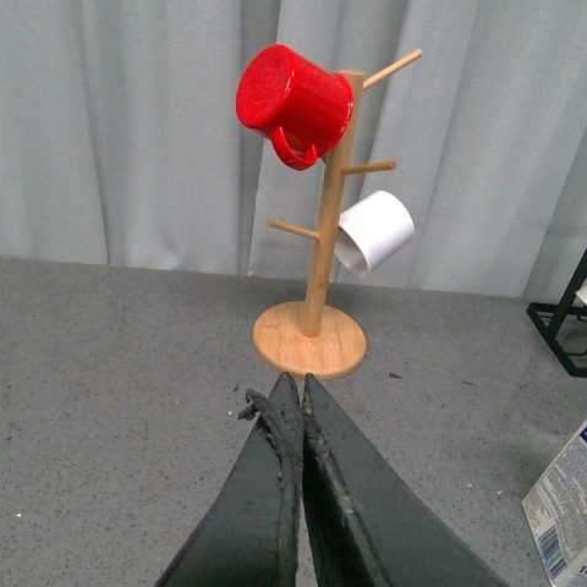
[INFO] true width of the red mug at pixel <292, 98> (inches): 3.7
[INFO] line length the red mug at pixel <292, 98> to the milk at pixel <586, 489> (inches): 13.7
